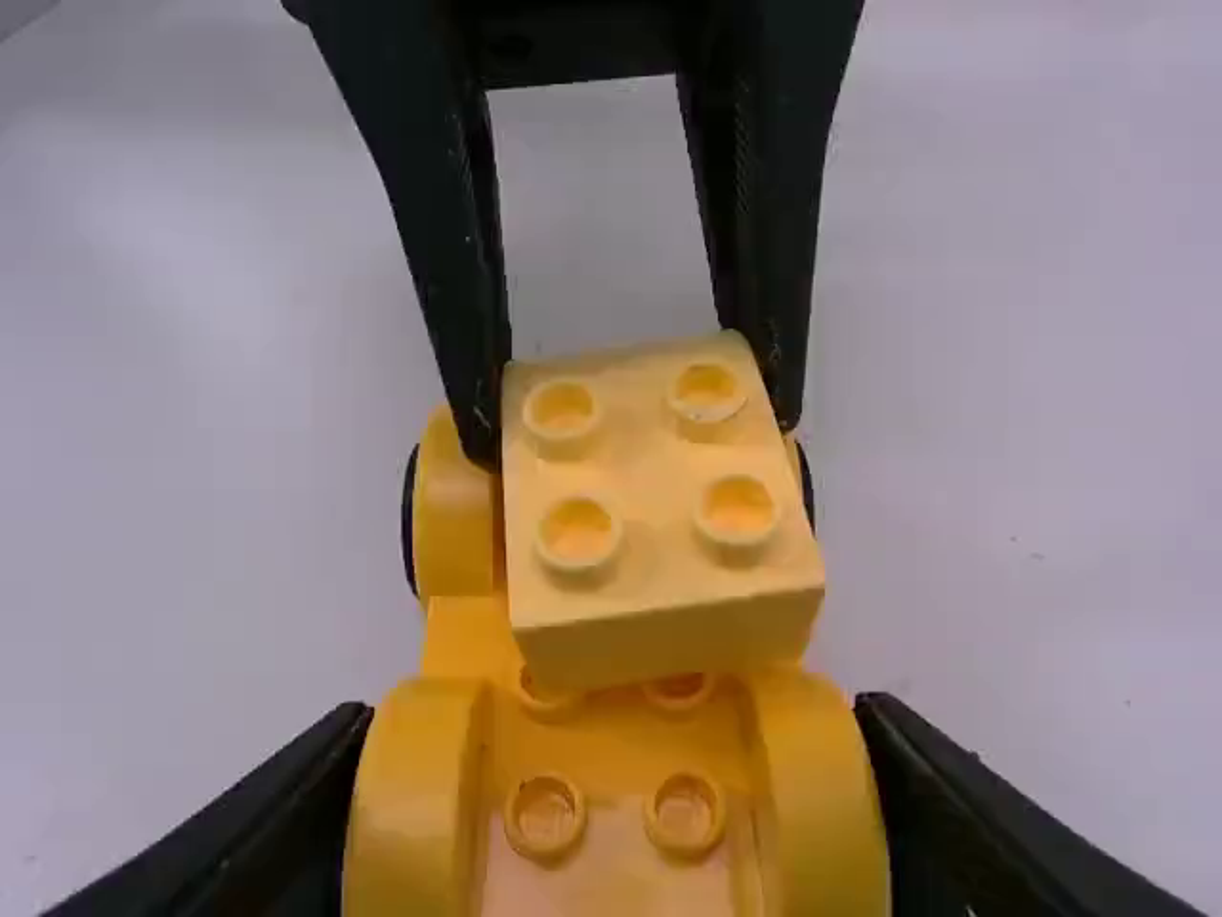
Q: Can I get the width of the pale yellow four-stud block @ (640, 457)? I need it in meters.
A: 0.033
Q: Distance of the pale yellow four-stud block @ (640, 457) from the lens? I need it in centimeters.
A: 8.7
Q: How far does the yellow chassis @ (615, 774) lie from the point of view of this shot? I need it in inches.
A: 3.5
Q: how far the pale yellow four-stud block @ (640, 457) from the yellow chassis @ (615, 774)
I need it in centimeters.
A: 3.7
